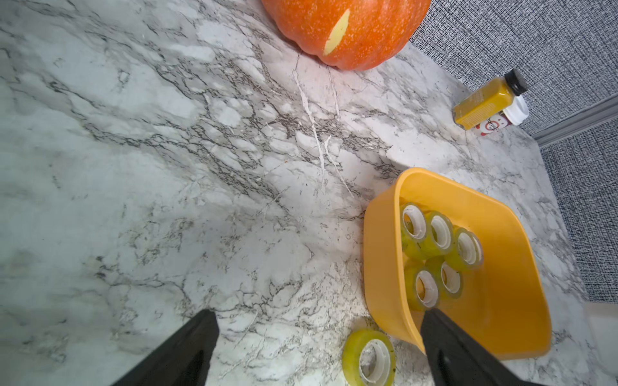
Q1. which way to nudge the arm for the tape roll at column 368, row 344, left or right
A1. Hmm, right.

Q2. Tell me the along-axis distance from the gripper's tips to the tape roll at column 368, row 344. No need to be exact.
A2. The tape roll at column 368, row 344 is 53 mm ahead.

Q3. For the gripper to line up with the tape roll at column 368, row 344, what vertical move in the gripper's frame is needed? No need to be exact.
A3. Should be 108 mm down.

